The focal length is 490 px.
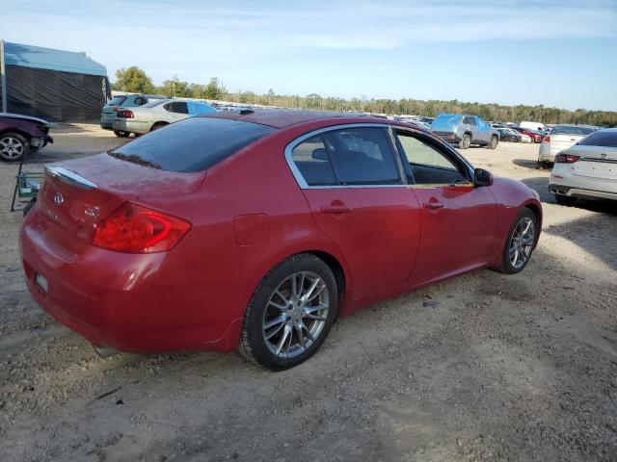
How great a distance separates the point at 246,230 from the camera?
2662 millimetres

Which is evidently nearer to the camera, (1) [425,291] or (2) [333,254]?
(2) [333,254]

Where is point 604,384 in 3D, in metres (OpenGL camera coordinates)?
(1.92, -0.99, -3.17)

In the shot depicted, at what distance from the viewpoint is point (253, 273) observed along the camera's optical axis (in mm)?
2707

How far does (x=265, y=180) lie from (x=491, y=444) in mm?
1861

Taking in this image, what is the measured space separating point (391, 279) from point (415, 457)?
1.46 meters

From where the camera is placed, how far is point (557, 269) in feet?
17.9

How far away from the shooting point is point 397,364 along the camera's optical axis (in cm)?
327

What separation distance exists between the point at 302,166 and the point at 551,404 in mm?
2075

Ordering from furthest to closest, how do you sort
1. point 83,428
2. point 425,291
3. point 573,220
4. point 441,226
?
point 573,220 > point 425,291 > point 441,226 > point 83,428

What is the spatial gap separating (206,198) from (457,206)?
2.25 meters

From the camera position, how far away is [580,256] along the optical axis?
607 centimetres

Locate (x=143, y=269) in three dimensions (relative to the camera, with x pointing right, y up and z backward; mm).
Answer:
(-800, -189, -2373)

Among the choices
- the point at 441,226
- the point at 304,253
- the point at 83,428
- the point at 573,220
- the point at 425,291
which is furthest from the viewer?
the point at 573,220

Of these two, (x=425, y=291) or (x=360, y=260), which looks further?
(x=425, y=291)

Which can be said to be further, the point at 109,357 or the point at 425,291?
the point at 425,291

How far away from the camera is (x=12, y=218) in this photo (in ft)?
20.4

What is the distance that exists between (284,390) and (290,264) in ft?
2.44

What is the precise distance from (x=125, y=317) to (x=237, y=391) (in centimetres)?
84

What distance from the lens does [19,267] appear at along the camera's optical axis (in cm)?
450

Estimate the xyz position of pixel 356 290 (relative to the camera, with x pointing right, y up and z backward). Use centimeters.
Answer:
(33, -41, -341)

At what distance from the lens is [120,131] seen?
1750 cm

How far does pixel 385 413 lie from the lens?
8.96 feet
